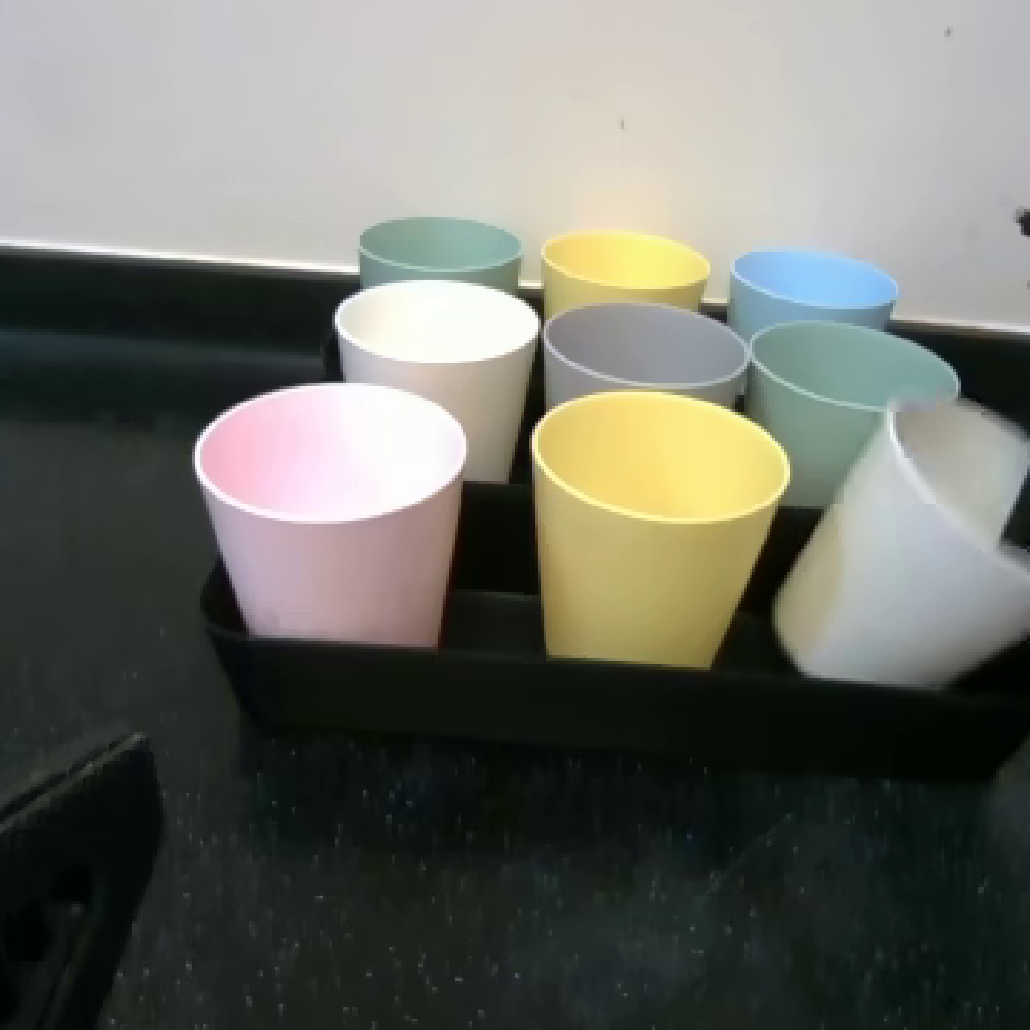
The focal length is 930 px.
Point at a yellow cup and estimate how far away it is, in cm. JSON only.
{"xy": [653, 530], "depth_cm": 25.1}
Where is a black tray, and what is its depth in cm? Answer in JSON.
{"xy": [599, 702], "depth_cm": 27.8}
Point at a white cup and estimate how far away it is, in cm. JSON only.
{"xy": [931, 545], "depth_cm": 25.2}
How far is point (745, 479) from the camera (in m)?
0.292
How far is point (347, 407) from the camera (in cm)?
29.7
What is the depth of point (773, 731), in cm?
28.3
